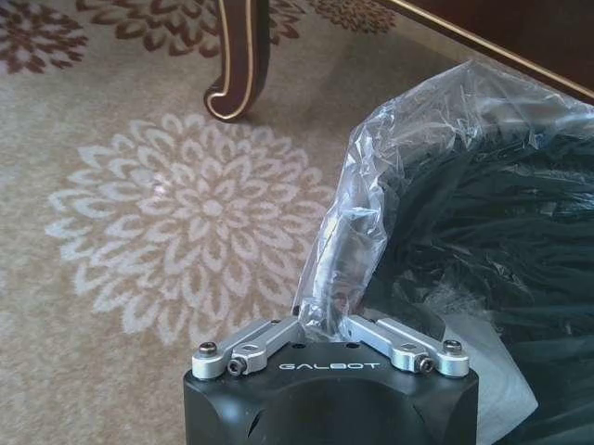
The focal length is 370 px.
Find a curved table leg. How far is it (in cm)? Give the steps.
Position in the image: (232, 95)
Edge pixels: (221, 57), (268, 63)
Apparent size = sqrt((268 - 221)^2 + (63 - 57)^2) = 47 px
True size: about 7.6 cm
Depth = focal length * true size / apparent size = 370 * 7.6 / 47 = 59.8 cm
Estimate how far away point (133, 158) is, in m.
0.592
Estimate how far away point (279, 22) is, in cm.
91.8
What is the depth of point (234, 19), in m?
0.530
